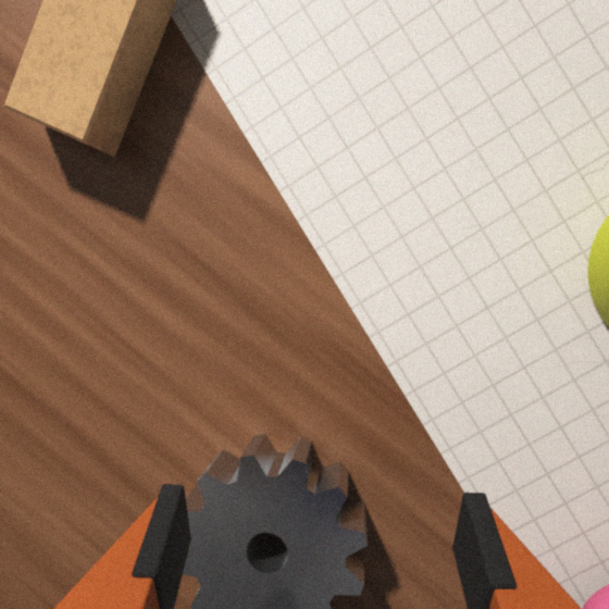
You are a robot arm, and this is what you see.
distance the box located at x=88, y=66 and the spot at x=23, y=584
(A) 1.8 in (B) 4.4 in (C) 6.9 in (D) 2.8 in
(C)
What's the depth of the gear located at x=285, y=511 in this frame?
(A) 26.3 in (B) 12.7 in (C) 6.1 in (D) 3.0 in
(C)
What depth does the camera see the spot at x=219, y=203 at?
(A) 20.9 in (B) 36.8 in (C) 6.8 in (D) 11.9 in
(C)
